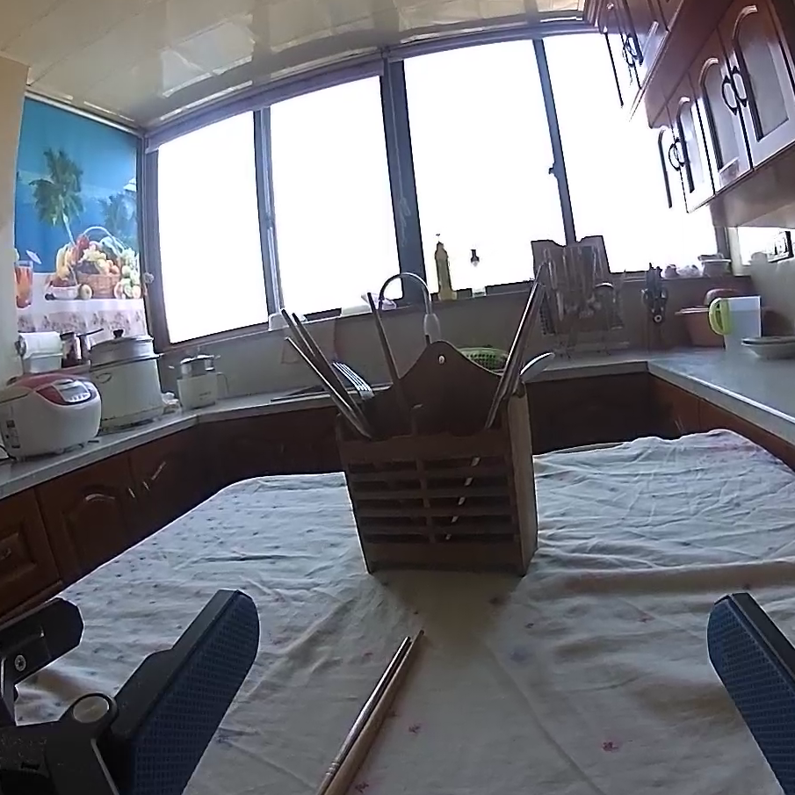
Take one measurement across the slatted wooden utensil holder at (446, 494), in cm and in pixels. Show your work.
True size ≈ 19.1 cm
Edge pixels: (426, 346), (444, 569)
Apparent size = sqrt((444 - 426)^2 + (569 - 346)^2) = 224 px
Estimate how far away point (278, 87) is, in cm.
201.9
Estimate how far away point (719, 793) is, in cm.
17.0
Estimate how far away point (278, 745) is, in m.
0.23
